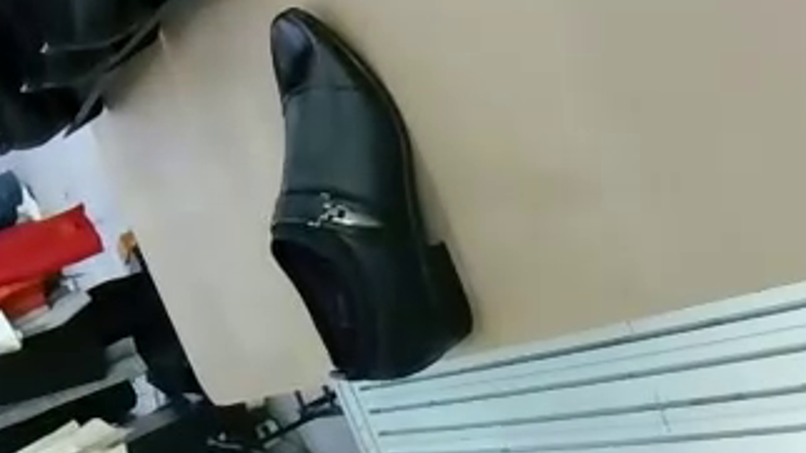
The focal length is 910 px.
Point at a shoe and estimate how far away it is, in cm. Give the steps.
Position in the image: (386, 301)
Opposite edges: (277, 19), (405, 375)
Size in pixels = √((405 - 277)² + (375 - 19)²) = 378 px
Actual size ≈ 27.1 cm
Distance from the camera = focal length · actual size / size in pixels = 910 · 27.1 / 378 = 65.2 cm
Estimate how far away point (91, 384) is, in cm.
213.2
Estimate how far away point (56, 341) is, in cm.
207.6
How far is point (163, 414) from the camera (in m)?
2.910
